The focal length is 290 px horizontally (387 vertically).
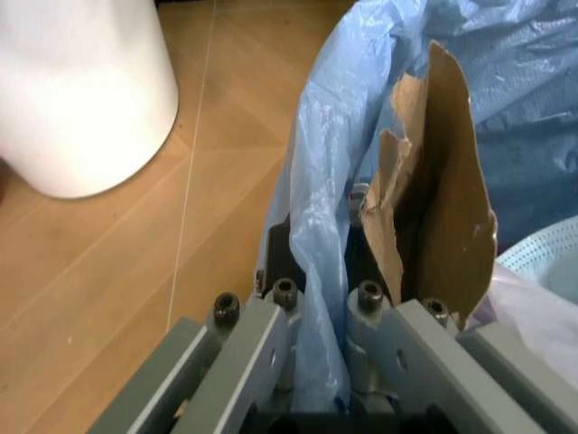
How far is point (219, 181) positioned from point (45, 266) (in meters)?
0.316

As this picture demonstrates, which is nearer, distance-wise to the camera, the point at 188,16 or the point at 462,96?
the point at 462,96

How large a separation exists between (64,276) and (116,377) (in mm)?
175

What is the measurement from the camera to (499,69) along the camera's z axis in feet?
0.489

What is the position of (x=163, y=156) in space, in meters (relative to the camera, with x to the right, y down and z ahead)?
(-0.247, -0.093, 0.592)

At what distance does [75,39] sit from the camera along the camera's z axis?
395mm

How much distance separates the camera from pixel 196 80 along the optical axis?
27.06 inches

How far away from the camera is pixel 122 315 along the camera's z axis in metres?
0.461

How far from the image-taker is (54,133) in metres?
0.453

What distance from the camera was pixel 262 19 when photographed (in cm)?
78.0

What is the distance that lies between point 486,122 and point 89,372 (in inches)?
20.66

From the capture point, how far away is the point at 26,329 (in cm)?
45.7

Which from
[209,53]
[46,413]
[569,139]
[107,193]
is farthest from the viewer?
[209,53]

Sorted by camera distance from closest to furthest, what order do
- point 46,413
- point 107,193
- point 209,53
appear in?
point 46,413 → point 107,193 → point 209,53

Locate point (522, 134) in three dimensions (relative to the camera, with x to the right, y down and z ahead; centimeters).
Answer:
(13.7, -3.6, 16.7)

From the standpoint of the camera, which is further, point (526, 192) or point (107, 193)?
point (107, 193)

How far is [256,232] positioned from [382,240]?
41.2 cm

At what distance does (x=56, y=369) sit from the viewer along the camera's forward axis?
0.431m

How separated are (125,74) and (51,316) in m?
0.314

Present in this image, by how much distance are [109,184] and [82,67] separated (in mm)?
182

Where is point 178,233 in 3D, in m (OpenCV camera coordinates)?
(-0.190, 0.021, 0.517)

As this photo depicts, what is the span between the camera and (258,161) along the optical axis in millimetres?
580

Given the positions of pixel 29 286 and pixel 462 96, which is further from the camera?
pixel 29 286
